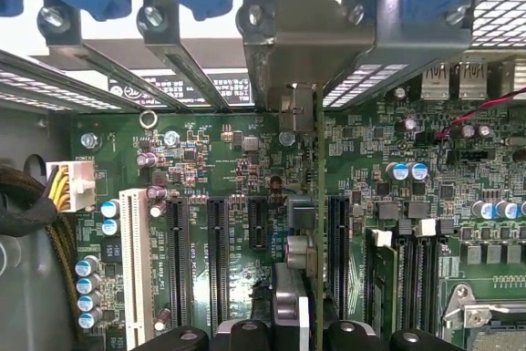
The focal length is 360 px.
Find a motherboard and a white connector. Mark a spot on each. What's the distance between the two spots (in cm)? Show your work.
Motherboard: at (441, 242), depth ~ 17.6 cm
White connector: at (81, 170), depth ~ 16.8 cm
Gap in the image plane ~ 17.7 cm
Depth gap = 17.6 - 16.8 = 0.8 cm
Total distance = sqrt(gap in the image plane**2 + depth gap**2) = sqrt(17.7**2 + 0.8**2) = 17.7 cm
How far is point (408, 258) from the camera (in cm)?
18.4
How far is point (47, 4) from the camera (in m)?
0.071
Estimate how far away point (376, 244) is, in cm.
17.0
